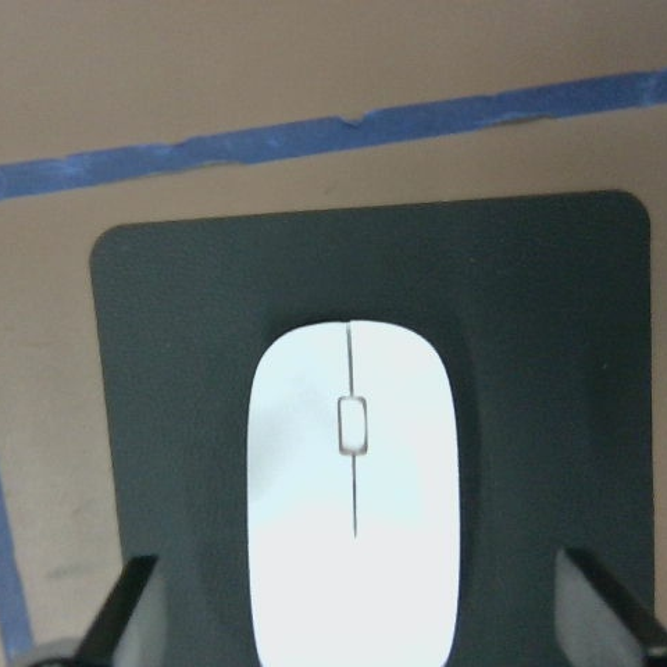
the mouse vertical offset from gripper line, end-effector frame: 0.6 inches up
